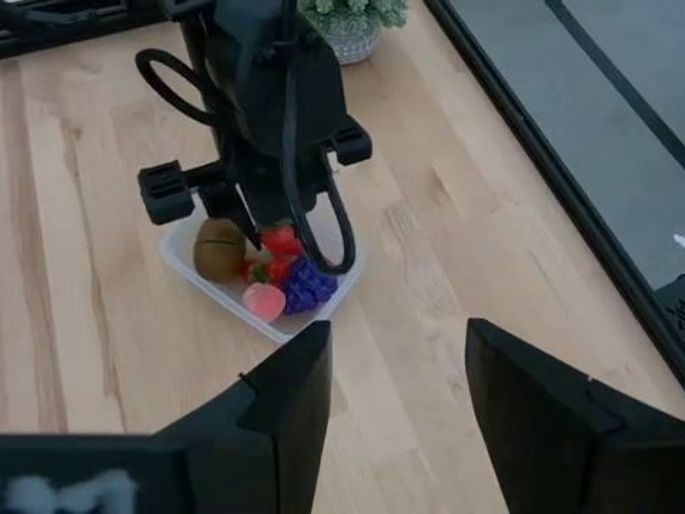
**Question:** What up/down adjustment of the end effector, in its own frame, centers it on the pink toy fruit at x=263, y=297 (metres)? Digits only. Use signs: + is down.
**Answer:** 0.118

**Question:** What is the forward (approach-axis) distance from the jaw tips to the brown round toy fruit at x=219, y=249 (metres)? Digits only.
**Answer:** 0.306

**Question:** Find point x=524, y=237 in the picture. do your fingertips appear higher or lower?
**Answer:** lower

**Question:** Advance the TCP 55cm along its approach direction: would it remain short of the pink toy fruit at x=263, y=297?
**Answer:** no

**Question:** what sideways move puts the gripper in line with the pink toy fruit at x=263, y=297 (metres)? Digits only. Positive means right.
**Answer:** -0.090

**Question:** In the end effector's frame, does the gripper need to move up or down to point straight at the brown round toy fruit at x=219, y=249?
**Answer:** down

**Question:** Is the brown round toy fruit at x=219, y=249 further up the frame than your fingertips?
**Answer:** yes

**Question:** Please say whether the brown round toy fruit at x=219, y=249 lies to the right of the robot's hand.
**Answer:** no

